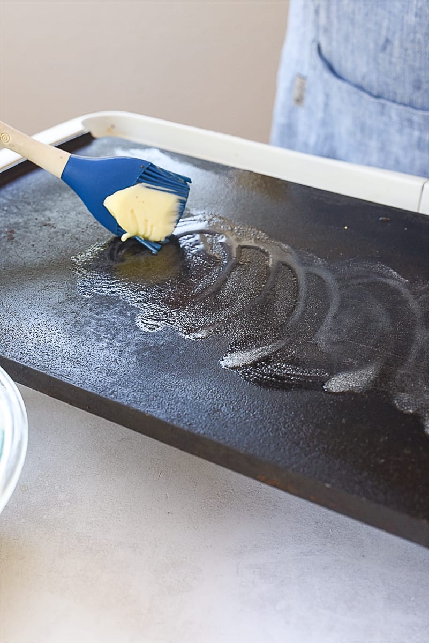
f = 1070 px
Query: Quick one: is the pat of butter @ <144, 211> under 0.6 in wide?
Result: No
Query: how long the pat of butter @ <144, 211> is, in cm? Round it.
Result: Approx. 4 cm
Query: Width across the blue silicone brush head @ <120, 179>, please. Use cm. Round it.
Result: Approx. 4 cm
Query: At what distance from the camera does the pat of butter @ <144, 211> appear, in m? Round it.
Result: Approx. 0.56 m
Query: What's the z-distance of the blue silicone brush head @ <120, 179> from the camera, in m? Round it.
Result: Approx. 0.56 m
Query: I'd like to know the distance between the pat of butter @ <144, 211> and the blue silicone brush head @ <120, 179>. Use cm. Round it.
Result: Approx. 2 cm
